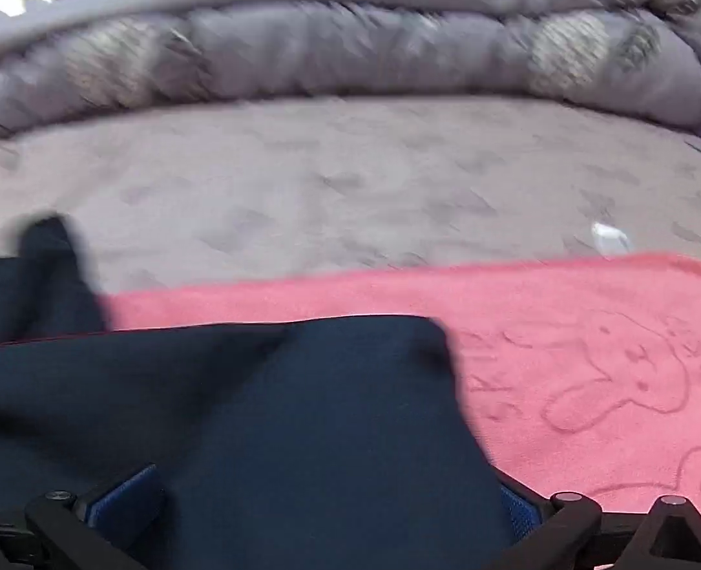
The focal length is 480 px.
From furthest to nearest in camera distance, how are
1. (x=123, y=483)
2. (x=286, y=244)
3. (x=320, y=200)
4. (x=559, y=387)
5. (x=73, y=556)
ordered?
(x=320, y=200)
(x=286, y=244)
(x=559, y=387)
(x=123, y=483)
(x=73, y=556)

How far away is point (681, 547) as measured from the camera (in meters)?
0.065

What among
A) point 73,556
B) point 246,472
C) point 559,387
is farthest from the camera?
point 559,387

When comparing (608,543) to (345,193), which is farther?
(345,193)

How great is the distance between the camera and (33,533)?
66 millimetres

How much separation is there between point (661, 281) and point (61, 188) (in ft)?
1.612

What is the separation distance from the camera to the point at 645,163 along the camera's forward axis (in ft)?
1.524

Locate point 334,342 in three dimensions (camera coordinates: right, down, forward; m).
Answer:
(-0.005, 0.019, 0.155)

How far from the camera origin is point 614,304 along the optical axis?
0.241 metres

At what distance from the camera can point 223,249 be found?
0.293 m

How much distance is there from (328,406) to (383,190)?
0.258 metres

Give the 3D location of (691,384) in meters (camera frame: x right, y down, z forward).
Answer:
(0.165, 0.040, 0.186)

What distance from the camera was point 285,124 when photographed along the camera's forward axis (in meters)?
0.514

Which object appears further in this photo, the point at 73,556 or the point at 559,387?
the point at 559,387

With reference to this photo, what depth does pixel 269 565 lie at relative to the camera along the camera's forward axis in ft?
0.329

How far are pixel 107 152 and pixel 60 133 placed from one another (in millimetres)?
166

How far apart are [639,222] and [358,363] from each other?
312 mm

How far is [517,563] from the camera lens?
0.205 feet

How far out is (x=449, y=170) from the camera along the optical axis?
1.324ft

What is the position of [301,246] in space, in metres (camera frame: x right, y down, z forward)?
(-0.030, -0.024, 0.297)

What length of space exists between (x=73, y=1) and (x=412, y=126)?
53.4 centimetres

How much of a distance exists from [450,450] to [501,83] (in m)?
0.645

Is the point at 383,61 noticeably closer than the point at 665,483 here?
No
